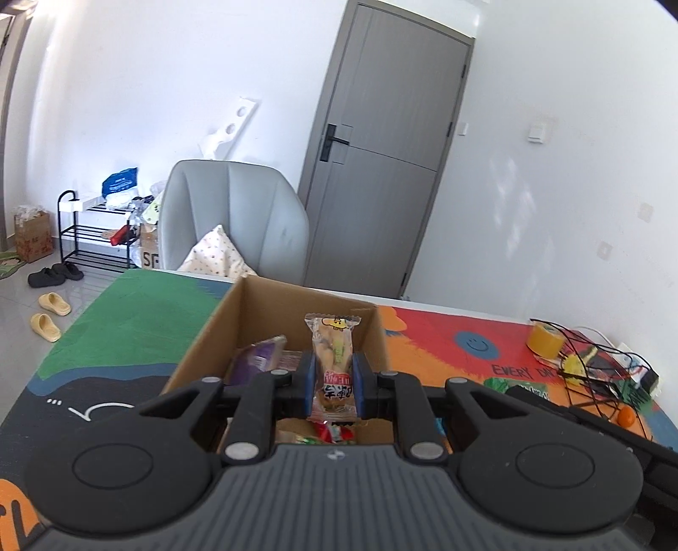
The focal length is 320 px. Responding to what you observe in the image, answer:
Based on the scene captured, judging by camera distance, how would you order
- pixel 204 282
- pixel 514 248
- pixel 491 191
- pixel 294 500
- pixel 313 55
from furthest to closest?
1. pixel 313 55
2. pixel 491 191
3. pixel 514 248
4. pixel 204 282
5. pixel 294 500

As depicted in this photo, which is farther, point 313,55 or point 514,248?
point 313,55

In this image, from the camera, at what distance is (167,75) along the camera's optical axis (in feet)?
4.50

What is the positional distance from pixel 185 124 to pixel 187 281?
1536mm

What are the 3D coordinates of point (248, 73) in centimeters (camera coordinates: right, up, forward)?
(-49.3, 119.6, 145.9)

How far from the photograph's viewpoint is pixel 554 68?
2.779ft

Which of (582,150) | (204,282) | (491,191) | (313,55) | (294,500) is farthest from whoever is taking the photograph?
(313,55)

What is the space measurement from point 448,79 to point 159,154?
1845 millimetres

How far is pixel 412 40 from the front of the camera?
1457mm

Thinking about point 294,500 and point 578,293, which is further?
point 578,293

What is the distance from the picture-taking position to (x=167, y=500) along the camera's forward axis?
0.134ft

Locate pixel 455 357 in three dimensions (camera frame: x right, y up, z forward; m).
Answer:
(0.190, -0.115, 0.464)

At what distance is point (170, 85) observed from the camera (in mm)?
1402

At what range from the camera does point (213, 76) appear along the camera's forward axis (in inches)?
56.29

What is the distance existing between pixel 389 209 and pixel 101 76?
83.82 inches

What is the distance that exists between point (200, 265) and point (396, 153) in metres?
1.45

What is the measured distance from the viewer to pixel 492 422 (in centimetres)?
6.7

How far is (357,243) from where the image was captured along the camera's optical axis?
199.6cm

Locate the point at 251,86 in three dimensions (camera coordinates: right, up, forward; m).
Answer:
(-0.471, 1.121, 1.496)

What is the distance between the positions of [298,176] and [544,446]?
1857mm

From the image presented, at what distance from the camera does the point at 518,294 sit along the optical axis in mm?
1090

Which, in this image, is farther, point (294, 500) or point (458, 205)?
point (458, 205)

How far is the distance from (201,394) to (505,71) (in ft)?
6.06
